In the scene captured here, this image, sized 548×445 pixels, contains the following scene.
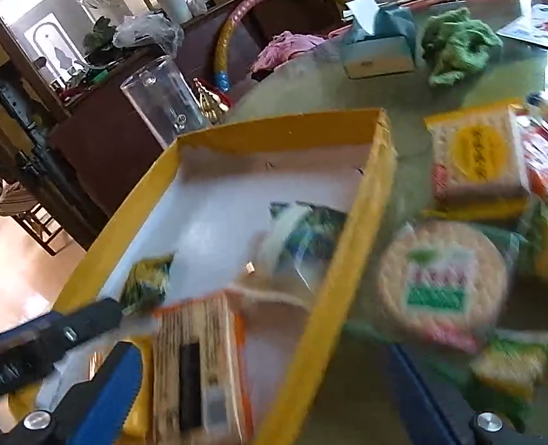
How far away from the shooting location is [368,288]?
0.664ft

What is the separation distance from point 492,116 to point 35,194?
1.326 m

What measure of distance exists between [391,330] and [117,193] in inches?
47.39

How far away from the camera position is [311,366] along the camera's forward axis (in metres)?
0.161

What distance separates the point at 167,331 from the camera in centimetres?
22.4

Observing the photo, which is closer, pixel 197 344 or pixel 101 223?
pixel 197 344

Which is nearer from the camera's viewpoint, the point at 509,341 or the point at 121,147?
the point at 509,341

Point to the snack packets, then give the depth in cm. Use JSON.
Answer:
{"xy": [444, 275], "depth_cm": 18.1}

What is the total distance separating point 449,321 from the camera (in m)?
0.163

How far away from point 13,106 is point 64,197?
0.386 m

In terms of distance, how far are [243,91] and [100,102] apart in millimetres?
683

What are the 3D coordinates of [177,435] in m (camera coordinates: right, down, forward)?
(-0.051, 0.114, 0.167)

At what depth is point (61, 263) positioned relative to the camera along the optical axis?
6.780ft

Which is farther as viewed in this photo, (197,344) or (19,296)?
(19,296)

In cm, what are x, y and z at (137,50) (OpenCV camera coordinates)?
(-47.7, -62.4, 113.9)

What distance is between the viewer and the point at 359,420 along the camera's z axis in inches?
7.48

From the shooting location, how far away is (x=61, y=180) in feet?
3.661

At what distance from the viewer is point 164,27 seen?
1.137 meters
